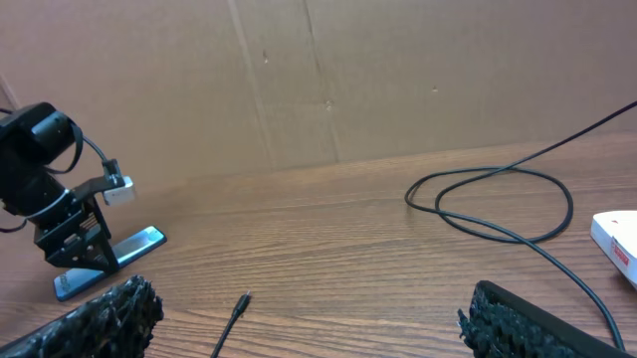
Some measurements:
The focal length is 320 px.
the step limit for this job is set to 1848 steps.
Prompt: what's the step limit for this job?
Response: the step limit is 1848 steps.

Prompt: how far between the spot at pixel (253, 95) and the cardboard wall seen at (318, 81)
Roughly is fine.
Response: Close to 139 millimetres.

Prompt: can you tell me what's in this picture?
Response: a wooden surface with a looped dark cable, a black robotic-looking device on the left, a white object on the right and dark gripper tips at the bottom, all in front of a tan panel.

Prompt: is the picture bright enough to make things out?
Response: yes, the lighting is good enough to see things clearly.

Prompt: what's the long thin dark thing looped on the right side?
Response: a cable

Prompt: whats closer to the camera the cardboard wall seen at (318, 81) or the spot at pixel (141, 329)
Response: I'd say the spot at pixel (141, 329).

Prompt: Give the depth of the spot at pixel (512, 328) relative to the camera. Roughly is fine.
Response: 75 millimetres.

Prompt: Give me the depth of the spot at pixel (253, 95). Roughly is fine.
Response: I'd estimate 642 millimetres.

